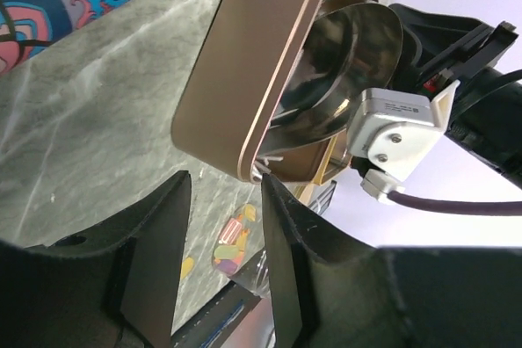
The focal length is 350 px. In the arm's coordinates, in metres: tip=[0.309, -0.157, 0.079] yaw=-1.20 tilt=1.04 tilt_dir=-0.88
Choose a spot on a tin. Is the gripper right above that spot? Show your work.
Tin: at (241, 49)
Going straight down, the gripper lands at: (115, 131)
Error right in the image ≈ 0.072 m
Error up in the image ≈ 0.029 m
Image right, in the arm's axes = (cos(yaw), sin(yaw)) = (cos(-1.20), sin(-1.20)) = (0.362, -0.932)
Image up, in the arm's axes = (-sin(yaw), cos(yaw)) = (0.932, 0.362)
Move = error right × image right + error up × image up = 0.072 × (0.362, -0.932) + 0.029 × (0.932, 0.362) = (0.053, -0.057) m
Goal = tip + move = (0.309, -0.157) + (0.053, -0.057) = (0.362, -0.214) m
Length of the move = √(0.053² + (-0.057)²) = 0.078 m
Lined up (within 0.02 m)? 0.078 ≥ 0.02, so no
